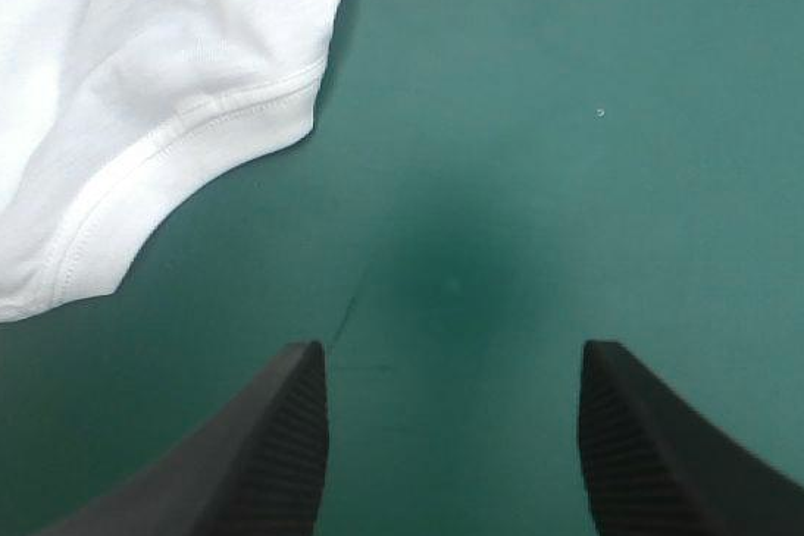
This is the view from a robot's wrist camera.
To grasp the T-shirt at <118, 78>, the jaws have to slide left.
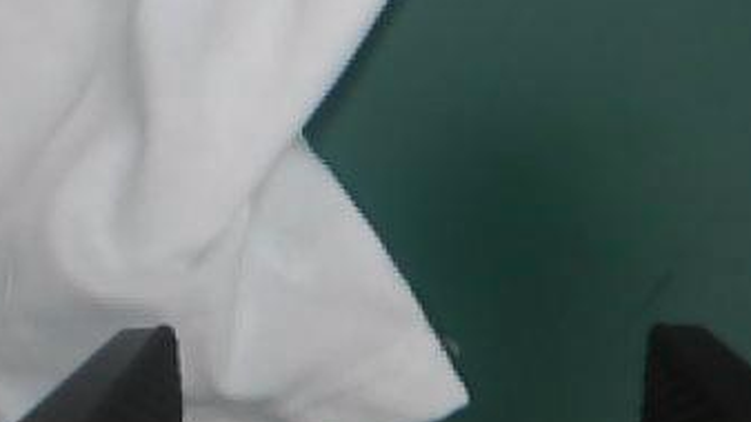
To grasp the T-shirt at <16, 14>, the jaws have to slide left.
